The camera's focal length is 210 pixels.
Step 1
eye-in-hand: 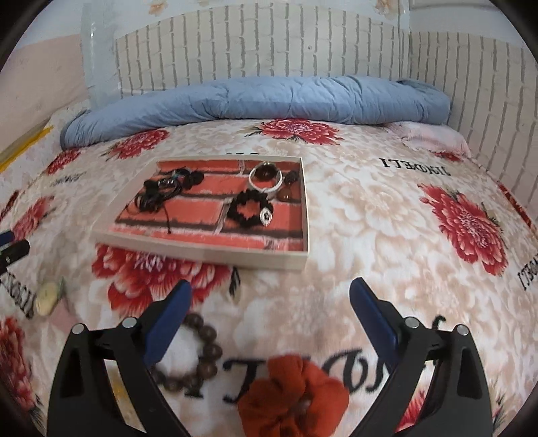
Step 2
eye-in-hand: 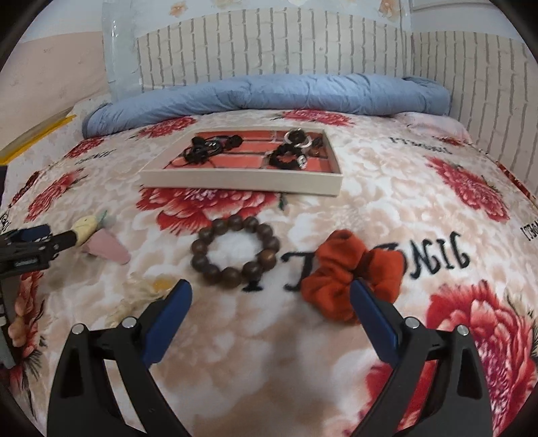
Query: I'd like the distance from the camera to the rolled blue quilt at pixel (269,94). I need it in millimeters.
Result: 737 millimetres
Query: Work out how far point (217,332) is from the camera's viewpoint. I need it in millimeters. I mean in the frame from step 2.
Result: 141 millimetres
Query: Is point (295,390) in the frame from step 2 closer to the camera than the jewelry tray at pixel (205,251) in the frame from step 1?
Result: yes
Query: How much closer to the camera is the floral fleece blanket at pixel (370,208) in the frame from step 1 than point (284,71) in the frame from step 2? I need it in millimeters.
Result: 686 millimetres
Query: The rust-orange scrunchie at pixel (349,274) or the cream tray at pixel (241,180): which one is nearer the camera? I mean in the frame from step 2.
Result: the rust-orange scrunchie
